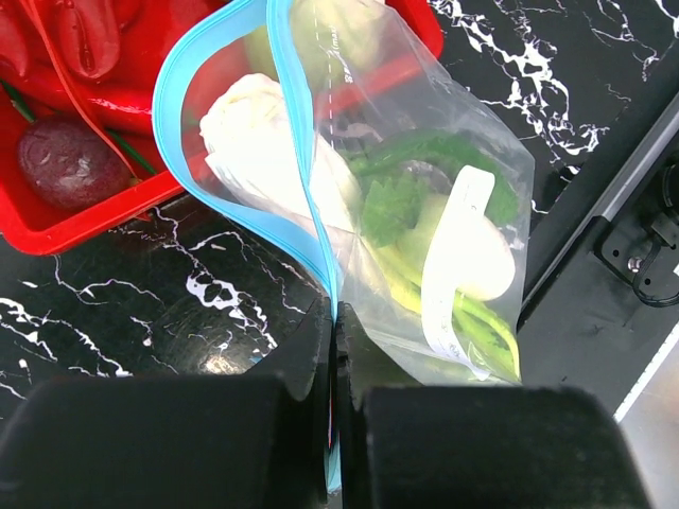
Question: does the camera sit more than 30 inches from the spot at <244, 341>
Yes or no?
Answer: No

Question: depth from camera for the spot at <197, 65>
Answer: 6.2 inches or so.

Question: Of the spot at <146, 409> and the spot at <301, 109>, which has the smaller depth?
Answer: The spot at <146, 409> is closer.

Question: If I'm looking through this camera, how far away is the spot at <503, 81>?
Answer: It's roughly 13.9 inches from the lens.

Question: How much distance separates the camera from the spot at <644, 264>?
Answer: Its depth is about 14.0 inches.

